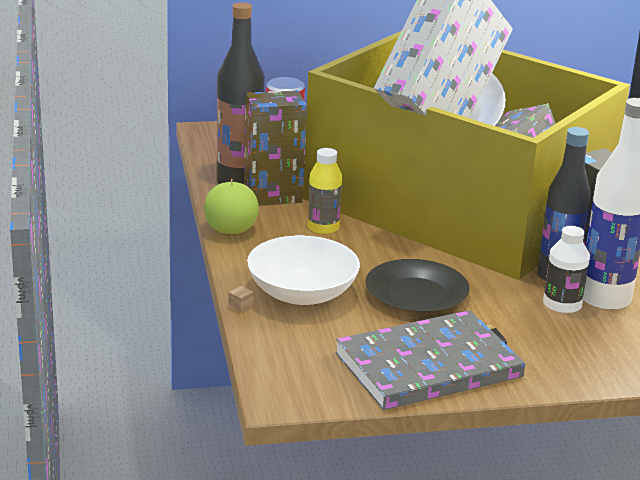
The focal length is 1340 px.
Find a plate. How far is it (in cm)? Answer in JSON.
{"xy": [417, 284], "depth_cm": 193.5}
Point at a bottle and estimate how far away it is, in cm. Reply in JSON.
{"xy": [325, 193], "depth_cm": 203.7}
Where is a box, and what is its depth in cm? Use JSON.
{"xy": [275, 146], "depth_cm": 210.0}
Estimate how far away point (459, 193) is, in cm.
197.6
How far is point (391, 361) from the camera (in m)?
1.723
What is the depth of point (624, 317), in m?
1.887
